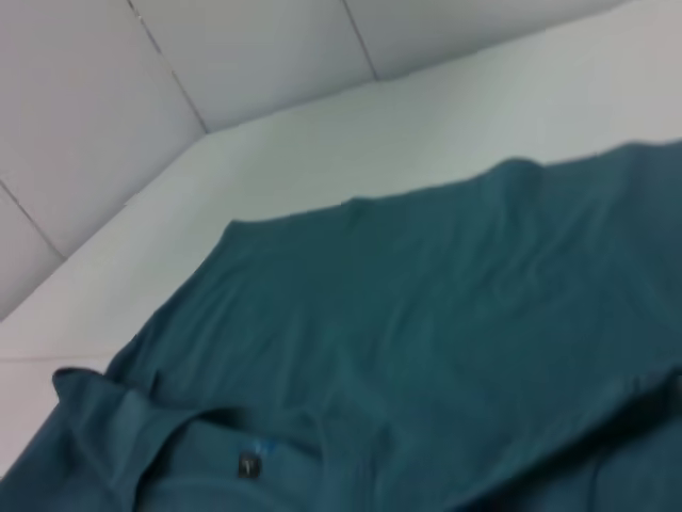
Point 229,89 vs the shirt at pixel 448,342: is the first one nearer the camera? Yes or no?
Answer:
no
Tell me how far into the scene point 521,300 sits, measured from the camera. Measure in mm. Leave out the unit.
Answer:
429
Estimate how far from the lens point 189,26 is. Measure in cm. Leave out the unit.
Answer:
109.3
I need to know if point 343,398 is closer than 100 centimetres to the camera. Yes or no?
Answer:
yes
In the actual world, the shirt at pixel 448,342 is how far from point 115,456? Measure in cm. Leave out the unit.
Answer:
27.2
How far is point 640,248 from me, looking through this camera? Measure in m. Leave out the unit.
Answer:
0.419
